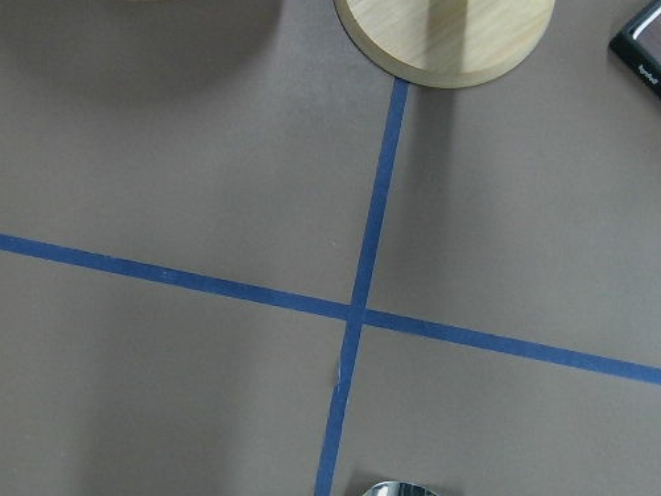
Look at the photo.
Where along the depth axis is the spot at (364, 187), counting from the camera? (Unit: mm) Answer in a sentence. The camera is 395 mm from the spot at (364, 187).
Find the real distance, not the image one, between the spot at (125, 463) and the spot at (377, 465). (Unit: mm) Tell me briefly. About 152 mm.
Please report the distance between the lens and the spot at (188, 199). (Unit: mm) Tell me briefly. Somewhere near 385 mm.
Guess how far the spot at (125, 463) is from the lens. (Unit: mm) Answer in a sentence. That's 361 mm.
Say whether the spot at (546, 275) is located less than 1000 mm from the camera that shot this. Yes.
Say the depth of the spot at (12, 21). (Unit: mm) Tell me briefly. Maybe 392 mm.
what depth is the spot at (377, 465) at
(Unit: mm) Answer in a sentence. It's 372 mm away.
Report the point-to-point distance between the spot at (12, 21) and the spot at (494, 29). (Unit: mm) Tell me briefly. Roughly 315 mm in a straight line.
